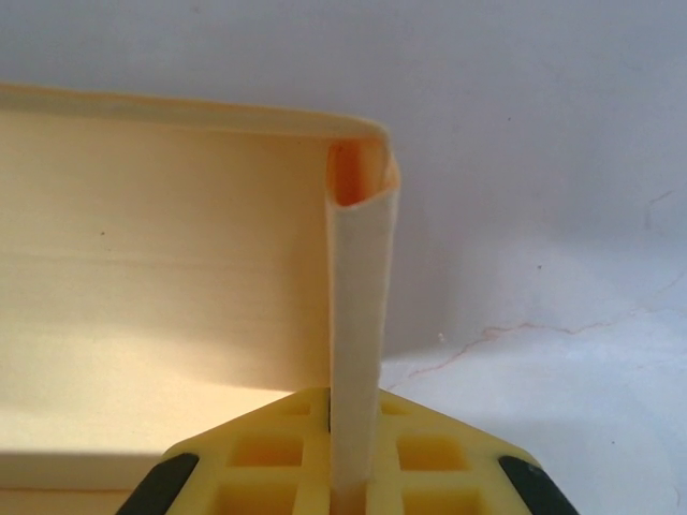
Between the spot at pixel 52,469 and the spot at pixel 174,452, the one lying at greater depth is the spot at pixel 52,469.
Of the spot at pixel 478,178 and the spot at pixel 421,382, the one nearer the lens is the spot at pixel 478,178.
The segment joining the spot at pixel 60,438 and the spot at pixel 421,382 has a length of 9.4 cm.
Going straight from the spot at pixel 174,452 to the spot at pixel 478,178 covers 7.3 cm.
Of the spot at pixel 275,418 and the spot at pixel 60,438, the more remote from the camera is the spot at pixel 60,438.
